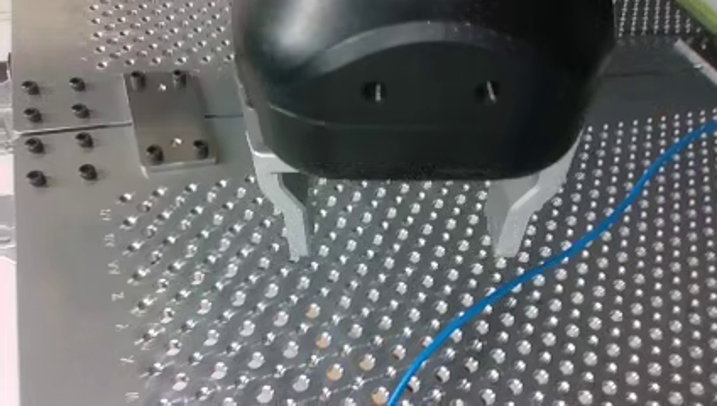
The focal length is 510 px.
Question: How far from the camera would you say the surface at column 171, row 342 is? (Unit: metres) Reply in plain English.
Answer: The surface at column 171, row 342 has a depth from the camera of 0.282 metres.

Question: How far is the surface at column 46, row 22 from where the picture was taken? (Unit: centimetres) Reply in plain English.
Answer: The surface at column 46, row 22 sits 42.2 centimetres from the camera.

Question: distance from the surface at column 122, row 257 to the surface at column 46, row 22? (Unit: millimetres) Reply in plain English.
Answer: In the real scene, the surface at column 122, row 257 and the surface at column 46, row 22 are separated by 247 millimetres, point to point.

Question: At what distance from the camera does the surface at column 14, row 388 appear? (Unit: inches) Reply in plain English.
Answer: The depth of the surface at column 14, row 388 is 10.3 inches.

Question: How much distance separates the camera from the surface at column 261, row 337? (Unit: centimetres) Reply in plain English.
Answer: The distance between the lens and the surface at column 261, row 337 is 29.4 centimetres.

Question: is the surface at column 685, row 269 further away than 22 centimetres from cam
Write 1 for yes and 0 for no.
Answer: 1

